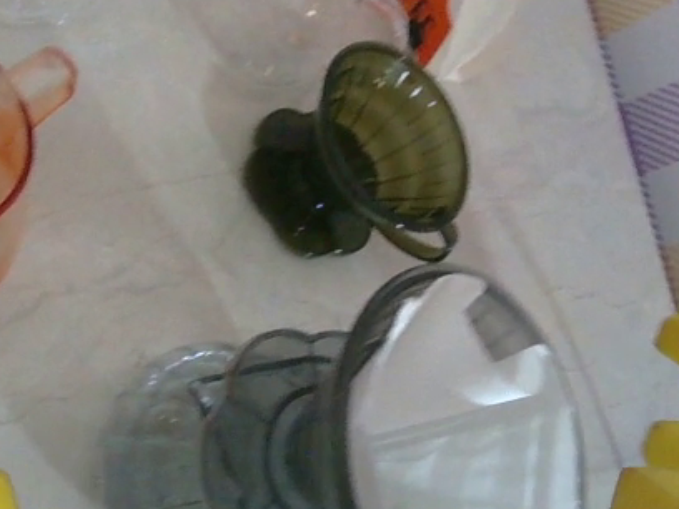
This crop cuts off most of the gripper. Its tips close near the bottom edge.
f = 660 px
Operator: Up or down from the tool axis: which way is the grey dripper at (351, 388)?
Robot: down
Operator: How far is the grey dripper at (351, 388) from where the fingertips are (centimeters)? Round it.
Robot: about 7 cm
